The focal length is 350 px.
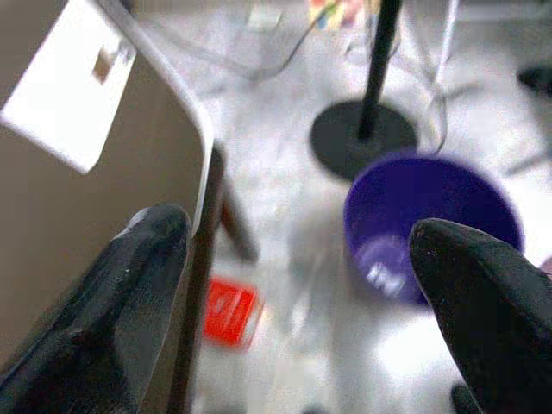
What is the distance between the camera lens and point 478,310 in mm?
71

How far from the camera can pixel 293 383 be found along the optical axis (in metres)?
0.708

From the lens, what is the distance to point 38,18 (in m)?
0.182

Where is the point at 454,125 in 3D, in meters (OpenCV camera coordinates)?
(0.479, -0.224, 0.944)

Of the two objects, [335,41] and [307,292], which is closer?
[307,292]

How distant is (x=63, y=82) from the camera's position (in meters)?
0.190

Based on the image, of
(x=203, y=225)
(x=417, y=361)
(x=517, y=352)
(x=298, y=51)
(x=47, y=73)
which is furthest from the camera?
(x=298, y=51)

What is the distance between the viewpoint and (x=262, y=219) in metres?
0.864

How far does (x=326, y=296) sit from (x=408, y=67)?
72.8 centimetres

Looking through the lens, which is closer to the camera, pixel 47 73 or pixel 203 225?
pixel 47 73

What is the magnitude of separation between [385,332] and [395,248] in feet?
0.604

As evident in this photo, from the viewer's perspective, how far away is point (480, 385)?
0.072 meters

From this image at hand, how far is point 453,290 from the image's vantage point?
81 millimetres

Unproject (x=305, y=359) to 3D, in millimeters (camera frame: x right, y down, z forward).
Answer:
(58, 314, 725)

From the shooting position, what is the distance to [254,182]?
0.909m

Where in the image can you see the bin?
(430, 198)

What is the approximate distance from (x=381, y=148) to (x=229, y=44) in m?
0.618

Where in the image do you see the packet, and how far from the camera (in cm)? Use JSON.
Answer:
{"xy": [231, 311], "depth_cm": 65.1}

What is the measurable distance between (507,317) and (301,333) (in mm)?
727
